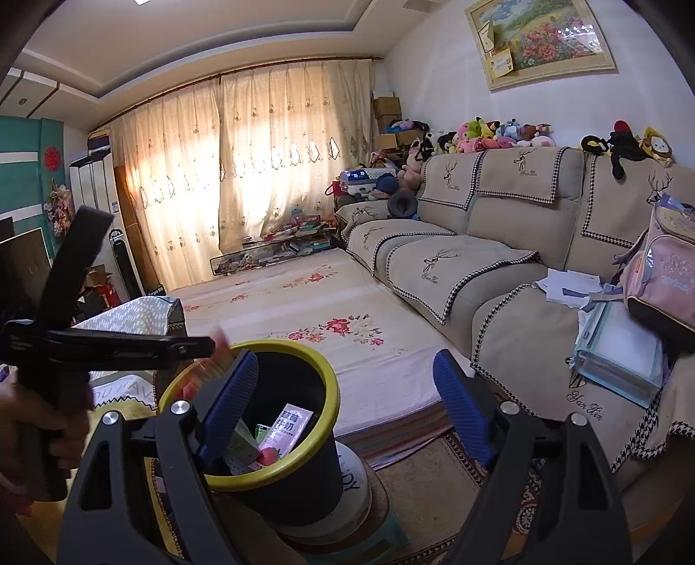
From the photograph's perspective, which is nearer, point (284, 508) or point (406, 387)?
point (284, 508)

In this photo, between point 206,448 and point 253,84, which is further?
point 253,84

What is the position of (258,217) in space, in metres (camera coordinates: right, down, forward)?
(-0.910, -0.697, 2.655)

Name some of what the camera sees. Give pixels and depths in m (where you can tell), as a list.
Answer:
- pink milk carton (289, 428): 0.327 m
- floral cloth (313, 304): 1.532 m
- patterned rug (435, 487): 0.616 m
- pink backpack (665, 269)
- beige sofa (500, 243)

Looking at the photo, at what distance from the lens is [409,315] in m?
1.247

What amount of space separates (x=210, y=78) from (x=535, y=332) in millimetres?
3269

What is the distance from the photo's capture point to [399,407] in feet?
2.465

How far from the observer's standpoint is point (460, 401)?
0.086m

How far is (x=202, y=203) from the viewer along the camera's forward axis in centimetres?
241.0

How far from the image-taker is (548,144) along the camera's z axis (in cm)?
96.6

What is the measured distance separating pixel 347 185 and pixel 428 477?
2.141 m

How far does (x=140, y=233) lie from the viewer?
2238mm

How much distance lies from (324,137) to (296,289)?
175.0 centimetres

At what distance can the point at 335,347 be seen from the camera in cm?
111.0

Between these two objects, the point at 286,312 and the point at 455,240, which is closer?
the point at 455,240

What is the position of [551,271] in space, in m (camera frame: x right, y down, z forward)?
(0.737, -0.044, 0.747)

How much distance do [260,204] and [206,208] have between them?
0.586 meters

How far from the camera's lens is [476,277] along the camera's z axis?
2.837 feet
